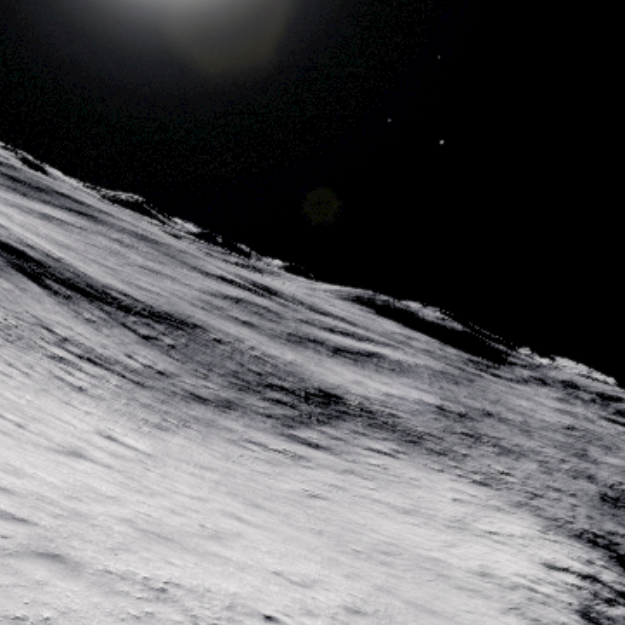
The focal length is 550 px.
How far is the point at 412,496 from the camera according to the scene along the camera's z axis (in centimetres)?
2627

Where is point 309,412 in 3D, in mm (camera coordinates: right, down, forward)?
(-75, 6484, 36369)

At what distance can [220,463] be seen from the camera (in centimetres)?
2004

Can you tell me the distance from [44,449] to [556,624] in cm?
1402

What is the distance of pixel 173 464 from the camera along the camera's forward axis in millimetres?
17055

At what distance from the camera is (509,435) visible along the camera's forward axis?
55492mm

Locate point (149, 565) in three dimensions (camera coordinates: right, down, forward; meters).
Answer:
(-2.35, 3.71, 8.59)

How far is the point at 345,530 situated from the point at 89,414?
8815 mm

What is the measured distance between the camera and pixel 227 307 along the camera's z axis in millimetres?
67806

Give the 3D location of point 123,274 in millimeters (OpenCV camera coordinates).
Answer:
(-17922, -3723, 55185)

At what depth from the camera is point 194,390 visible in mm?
30817

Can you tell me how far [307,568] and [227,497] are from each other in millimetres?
4406

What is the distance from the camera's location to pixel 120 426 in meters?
18.8

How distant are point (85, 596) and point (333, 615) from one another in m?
4.48

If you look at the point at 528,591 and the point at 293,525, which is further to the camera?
the point at 528,591

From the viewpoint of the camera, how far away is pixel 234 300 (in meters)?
76.7

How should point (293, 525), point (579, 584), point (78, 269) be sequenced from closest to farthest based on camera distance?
1. point (293, 525)
2. point (579, 584)
3. point (78, 269)

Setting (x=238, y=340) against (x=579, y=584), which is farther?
(x=238, y=340)

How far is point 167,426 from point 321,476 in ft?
22.2

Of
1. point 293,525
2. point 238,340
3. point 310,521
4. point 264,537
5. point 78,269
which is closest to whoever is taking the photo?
point 264,537

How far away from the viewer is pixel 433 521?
22700 millimetres

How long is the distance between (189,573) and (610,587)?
71.1 feet

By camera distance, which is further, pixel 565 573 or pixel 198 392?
pixel 198 392
